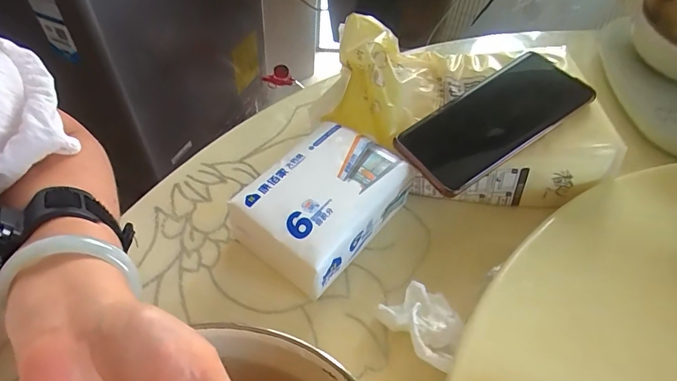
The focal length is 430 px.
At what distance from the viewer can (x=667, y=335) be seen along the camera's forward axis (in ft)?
0.986

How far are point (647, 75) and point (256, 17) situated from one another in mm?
860

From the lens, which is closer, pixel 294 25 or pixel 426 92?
pixel 426 92

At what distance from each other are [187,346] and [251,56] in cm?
104.5

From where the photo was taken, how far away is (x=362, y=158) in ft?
1.167

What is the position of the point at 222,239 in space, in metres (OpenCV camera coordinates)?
(-0.099, 0.042, 0.363)

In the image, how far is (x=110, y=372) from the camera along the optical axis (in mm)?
189

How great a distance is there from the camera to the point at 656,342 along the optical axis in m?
0.296

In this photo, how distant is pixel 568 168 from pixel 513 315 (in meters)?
0.142

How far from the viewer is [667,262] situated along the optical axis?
33.2 cm

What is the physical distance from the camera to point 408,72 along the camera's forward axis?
40.6cm

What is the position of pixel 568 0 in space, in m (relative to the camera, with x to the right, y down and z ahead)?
(0.328, -0.271, 0.637)

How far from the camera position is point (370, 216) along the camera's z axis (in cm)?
33.8

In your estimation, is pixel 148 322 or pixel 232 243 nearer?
pixel 148 322

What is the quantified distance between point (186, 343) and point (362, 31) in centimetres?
31.5

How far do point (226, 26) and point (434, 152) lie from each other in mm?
922

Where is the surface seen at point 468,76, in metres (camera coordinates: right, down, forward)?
(0.121, -0.106, 0.409)

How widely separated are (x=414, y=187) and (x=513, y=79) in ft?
0.439

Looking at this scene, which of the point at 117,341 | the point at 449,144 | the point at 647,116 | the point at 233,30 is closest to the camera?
the point at 117,341

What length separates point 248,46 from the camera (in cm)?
112.7

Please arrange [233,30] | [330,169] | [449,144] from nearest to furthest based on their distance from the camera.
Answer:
[330,169] < [449,144] < [233,30]

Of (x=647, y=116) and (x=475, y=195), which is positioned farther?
(x=647, y=116)

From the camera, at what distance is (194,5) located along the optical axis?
3.889 feet
